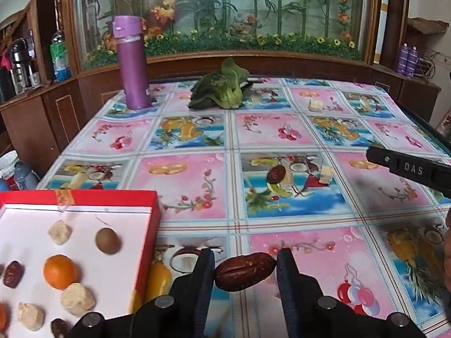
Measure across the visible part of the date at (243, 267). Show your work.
Physical span ≈ 1.7 cm
Endpoints: (240, 255), (250, 287)
Span in pixels = √((250 - 240)² + (287 - 255)²) = 34 px
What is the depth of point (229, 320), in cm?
17.5
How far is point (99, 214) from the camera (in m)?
0.244
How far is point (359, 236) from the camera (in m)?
0.243
